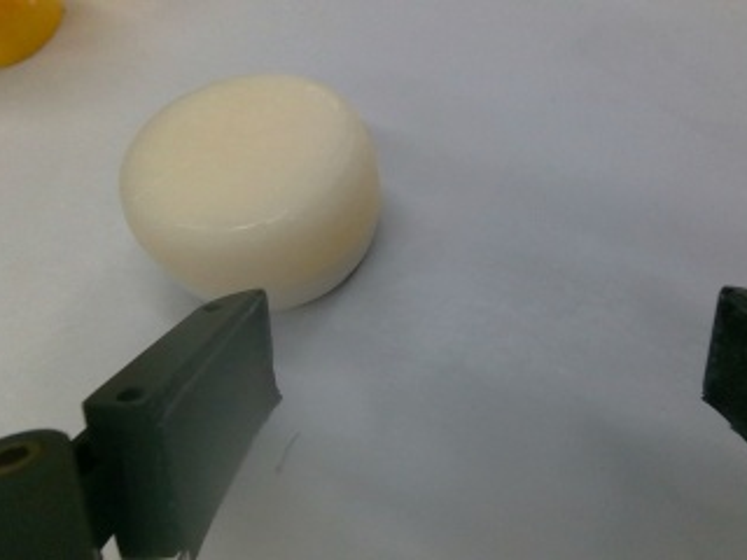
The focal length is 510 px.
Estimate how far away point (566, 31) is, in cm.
20.9
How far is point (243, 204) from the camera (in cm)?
12.3
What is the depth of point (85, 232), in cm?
16.5
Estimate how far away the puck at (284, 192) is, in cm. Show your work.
True size ≈ 6.6 cm
Endpoints: (120, 192), (379, 192)
Size in pixels = 379 - 120 = 259 px
Depth = focal length × true size / size in pixels = 510 × 6.6 / 259 = 13.0 cm
